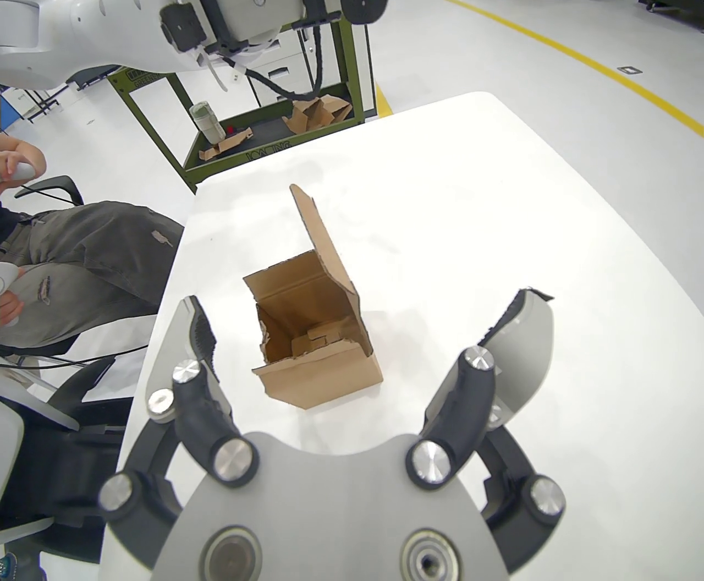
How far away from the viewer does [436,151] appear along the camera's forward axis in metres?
0.394

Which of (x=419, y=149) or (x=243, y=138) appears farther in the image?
(x=243, y=138)

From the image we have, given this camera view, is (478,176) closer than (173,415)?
No

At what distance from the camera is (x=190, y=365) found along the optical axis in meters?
0.083

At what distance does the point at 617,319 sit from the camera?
22.0cm

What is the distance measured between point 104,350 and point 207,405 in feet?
4.496

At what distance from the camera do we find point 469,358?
0.258 ft

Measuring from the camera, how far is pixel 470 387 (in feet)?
0.239

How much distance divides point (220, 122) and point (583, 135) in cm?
150.8

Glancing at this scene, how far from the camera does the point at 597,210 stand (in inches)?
11.06

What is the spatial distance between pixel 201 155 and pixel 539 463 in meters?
1.149

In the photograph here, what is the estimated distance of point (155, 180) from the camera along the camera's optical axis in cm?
166.1

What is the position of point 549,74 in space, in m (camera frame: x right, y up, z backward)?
(1.110, 1.097, -1.311)

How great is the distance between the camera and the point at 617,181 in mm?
912

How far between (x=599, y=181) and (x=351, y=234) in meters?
1.159

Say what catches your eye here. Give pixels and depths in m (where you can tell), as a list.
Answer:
- carton [315, 341]
- green cart [274, 126]: 0.928 m

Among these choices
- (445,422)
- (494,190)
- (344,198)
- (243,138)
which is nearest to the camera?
(445,422)

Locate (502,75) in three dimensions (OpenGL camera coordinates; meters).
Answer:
(0.881, 1.131, -1.391)
